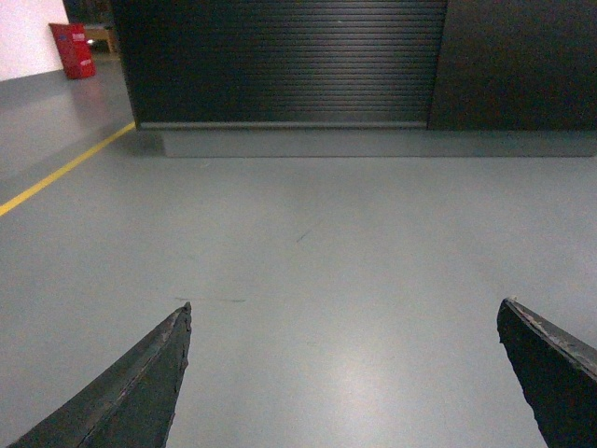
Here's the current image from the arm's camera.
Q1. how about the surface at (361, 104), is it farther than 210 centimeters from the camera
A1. No.

